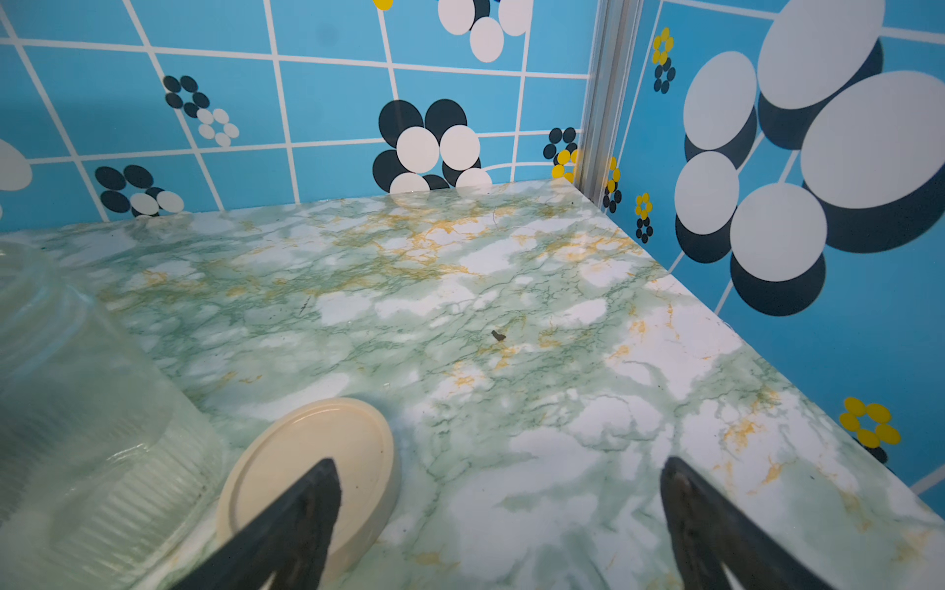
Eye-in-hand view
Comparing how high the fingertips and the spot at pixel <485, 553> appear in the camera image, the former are higher.
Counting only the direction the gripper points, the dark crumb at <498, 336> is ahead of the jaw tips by 15.8 centimetres.
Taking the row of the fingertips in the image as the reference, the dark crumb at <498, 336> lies above it.
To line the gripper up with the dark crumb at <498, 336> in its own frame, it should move 0.5 centimetres right and 6.2 centimetres down.
